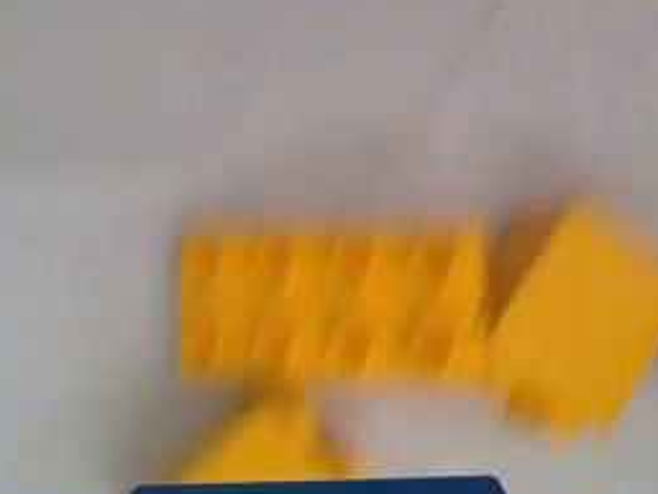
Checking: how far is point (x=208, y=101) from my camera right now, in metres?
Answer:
0.221 metres
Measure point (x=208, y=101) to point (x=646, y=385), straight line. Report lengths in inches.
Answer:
4.8 inches
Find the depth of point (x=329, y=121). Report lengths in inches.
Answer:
8.9 inches
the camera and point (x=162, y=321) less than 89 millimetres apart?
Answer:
No
